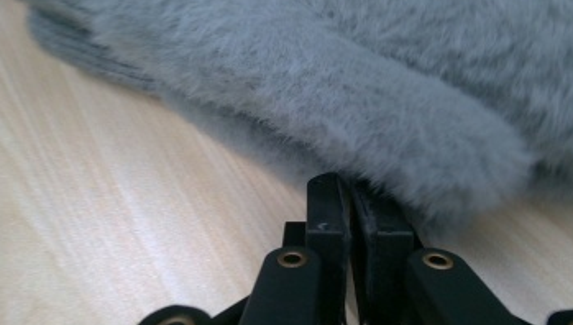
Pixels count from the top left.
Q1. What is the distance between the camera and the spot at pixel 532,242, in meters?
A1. Roughly 0.107 meters.

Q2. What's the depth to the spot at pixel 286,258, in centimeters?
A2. I'd estimate 7.0 centimeters.

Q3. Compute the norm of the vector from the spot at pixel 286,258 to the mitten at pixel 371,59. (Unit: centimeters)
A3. They're about 5.3 centimeters apart.

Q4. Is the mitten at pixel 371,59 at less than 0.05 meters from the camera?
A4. no

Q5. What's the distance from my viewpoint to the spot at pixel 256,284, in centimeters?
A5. The spot at pixel 256,284 sits about 6.2 centimeters away.

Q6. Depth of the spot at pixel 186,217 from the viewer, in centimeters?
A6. Estimated at 12.4 centimeters.

